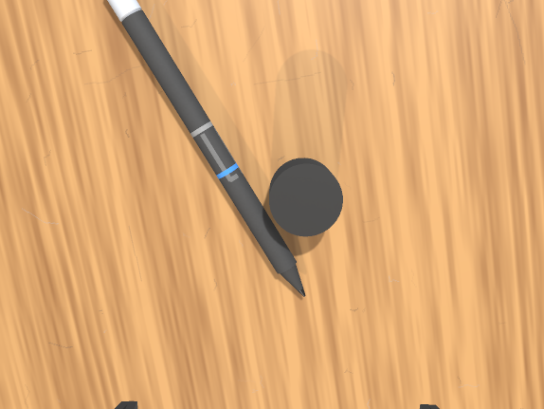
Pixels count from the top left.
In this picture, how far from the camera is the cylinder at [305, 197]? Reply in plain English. I'd say 21.1 cm.
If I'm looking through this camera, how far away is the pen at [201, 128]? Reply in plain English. Estimated at 21.8 cm.
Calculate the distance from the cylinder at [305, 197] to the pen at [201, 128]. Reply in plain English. ~4.9 cm
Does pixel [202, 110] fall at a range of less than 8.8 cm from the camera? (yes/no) No.
